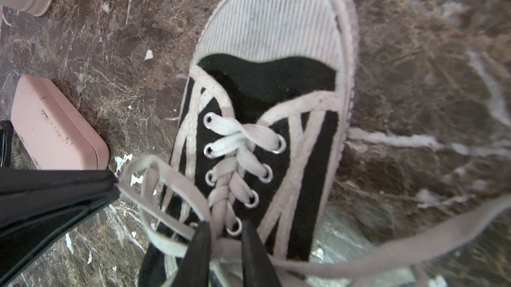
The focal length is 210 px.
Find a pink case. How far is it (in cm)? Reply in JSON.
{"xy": [63, 143], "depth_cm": 20.9}
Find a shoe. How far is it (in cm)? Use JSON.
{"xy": [266, 106], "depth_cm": 10.2}
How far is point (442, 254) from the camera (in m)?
0.100
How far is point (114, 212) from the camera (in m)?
0.221
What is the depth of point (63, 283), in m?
0.277
